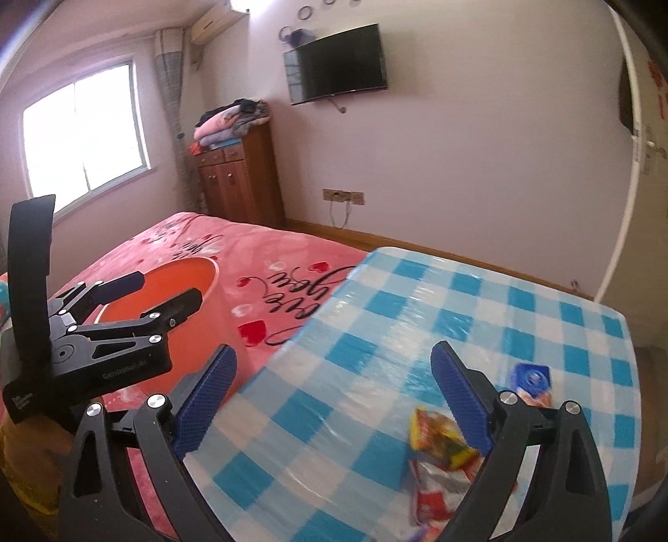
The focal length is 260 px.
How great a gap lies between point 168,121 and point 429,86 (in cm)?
247.9

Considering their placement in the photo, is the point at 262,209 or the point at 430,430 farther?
the point at 262,209

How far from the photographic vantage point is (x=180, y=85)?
5.758ft

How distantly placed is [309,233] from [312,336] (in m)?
1.826

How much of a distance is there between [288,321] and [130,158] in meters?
2.723

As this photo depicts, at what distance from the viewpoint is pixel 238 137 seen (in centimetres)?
163.3

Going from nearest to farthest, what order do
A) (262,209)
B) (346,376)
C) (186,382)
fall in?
1. (186,382)
2. (346,376)
3. (262,209)

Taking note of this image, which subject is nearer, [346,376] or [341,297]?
[346,376]

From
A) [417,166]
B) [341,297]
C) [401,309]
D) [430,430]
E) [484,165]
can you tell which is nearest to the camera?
[430,430]

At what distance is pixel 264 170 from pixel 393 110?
1161mm

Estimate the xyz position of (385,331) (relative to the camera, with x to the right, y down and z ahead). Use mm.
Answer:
(73, 82, 372)

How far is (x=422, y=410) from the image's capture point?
241mm

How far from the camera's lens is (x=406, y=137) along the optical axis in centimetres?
128.9

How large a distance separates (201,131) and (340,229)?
1.478 m

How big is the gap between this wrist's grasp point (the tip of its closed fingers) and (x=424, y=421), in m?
0.159

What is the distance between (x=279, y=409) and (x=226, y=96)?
269.1 cm

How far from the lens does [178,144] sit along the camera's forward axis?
6.764ft

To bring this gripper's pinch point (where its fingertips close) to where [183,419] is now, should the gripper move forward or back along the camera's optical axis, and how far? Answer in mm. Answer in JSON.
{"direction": "back", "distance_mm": 67}

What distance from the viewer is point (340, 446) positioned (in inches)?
9.42

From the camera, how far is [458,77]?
905 mm

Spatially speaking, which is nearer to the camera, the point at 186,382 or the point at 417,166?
the point at 186,382

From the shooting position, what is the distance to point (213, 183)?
7.125 ft

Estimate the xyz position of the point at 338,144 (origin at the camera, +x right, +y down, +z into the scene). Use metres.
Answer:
(0.012, -0.899, 1.579)

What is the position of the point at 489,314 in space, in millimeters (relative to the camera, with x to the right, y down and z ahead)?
(253, 62, 366)

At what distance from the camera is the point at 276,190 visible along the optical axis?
6.905 ft

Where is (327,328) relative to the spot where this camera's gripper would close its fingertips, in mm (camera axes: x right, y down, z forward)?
(-15, 44, 262)

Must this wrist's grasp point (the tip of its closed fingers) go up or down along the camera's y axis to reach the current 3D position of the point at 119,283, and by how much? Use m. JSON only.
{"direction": "up", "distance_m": 0.030}
